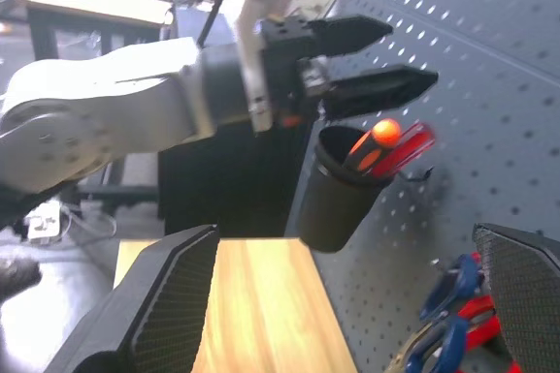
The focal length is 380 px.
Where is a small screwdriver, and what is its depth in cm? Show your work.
Location: (378, 141)
Endpoints: (347, 168), (398, 124)
Apparent span = √((398 − 347)² + (168 − 124)²) = 67 px
Actual span ≈ 5.6 cm
Distance = focal length × actual span / apparent span = 380 × 5.6 / 67 = 31.8 cm
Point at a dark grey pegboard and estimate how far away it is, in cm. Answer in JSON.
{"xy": [522, 109], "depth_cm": 27.7}
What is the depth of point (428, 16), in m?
0.376
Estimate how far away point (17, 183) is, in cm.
23.2
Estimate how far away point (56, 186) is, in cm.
25.2
